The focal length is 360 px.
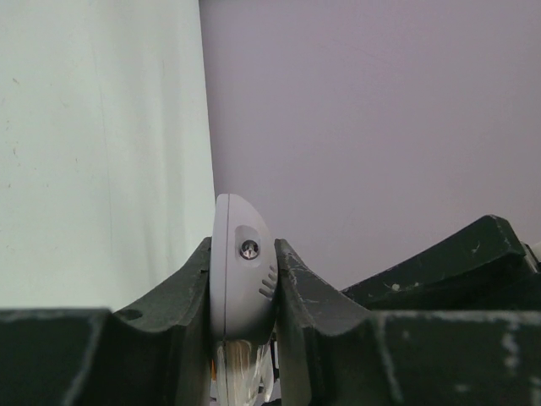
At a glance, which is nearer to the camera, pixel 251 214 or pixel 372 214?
pixel 251 214

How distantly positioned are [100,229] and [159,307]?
0.327 m

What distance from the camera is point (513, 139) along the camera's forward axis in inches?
31.07

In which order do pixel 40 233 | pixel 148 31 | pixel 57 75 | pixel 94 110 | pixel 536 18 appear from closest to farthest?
1. pixel 40 233
2. pixel 57 75
3. pixel 94 110
4. pixel 148 31
5. pixel 536 18

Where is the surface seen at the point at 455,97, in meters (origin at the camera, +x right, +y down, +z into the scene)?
(0.401, -0.229, 0.808)

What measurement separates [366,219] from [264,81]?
0.399 metres

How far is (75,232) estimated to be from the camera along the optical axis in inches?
12.95

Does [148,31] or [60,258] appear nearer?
[60,258]

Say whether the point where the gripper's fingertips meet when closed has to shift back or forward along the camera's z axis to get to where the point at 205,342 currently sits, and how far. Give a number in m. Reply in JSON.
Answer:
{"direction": "back", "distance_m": 0.049}

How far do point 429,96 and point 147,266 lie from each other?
69.4 cm

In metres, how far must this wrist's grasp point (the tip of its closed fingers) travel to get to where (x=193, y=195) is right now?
0.548

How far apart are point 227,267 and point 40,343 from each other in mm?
68

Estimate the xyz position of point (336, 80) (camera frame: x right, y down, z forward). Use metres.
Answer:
(0.149, -0.281, 0.843)

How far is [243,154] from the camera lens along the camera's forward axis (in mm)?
859

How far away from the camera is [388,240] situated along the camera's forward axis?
31.86 inches

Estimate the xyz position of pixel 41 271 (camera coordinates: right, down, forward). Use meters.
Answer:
(-0.184, 0.056, 0.282)

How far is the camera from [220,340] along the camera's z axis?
3.93 inches

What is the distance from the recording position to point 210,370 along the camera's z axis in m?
0.109

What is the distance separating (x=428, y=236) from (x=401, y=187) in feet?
0.392

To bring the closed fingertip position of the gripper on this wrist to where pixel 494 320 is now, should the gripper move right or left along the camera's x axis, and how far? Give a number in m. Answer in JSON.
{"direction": "right", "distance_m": 0.030}

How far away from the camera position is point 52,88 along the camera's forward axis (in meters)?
0.317

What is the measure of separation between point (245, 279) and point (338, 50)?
0.852 metres

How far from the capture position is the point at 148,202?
1.600ft

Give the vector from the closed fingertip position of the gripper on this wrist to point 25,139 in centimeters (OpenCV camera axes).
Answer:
(-18.7, -7.0, 13.0)

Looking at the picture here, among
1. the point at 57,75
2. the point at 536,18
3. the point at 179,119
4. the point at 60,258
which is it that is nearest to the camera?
the point at 60,258

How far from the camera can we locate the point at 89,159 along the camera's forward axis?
1.188ft

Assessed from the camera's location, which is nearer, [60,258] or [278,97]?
[60,258]
